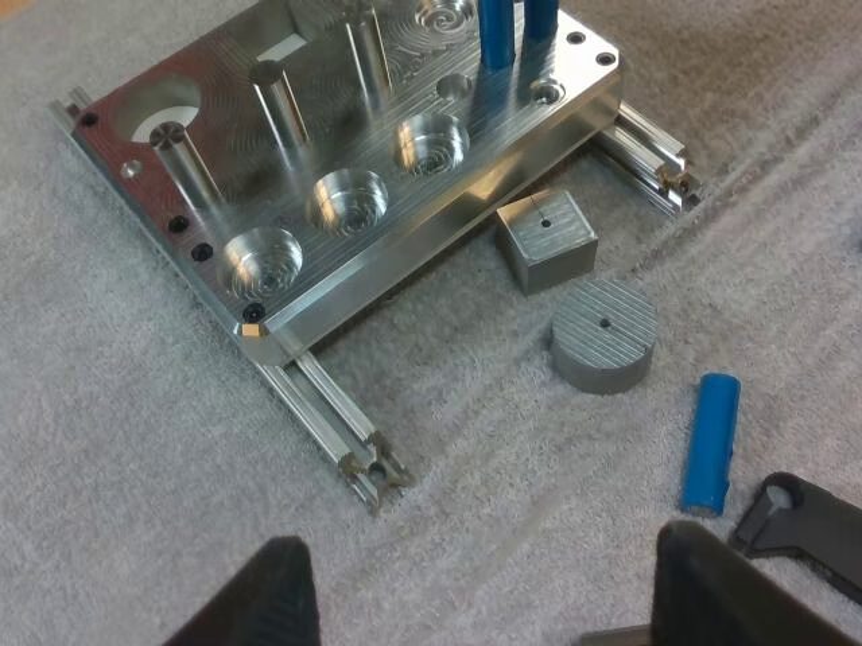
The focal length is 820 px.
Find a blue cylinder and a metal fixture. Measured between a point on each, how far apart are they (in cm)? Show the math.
Blue cylinder: pixel (705, 490), depth ~ 35.7 cm
Metal fixture: pixel (546, 238), depth ~ 41.1 cm
Difference in the image plane ~ 13.2 cm
Depth difference = 41.1 - 35.7 = 5.4 cm
Distance = sqrt(difference in the image plane**2 + depth difference**2) = sqrt(13.2**2 + 5.4**2) = 14.3 cm
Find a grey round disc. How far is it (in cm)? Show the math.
Location: (606, 322)
Edge pixels: (604, 280), (604, 393)
Size in pixels = 393 - 280 = 113 px
True size ~ 5.5 cm
Distance from the camera = focal length * true size / size in pixels = 820 * 5.5 / 113 = 39.9 cm
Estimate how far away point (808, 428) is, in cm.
38.2
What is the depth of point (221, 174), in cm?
41.3
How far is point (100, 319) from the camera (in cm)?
44.9
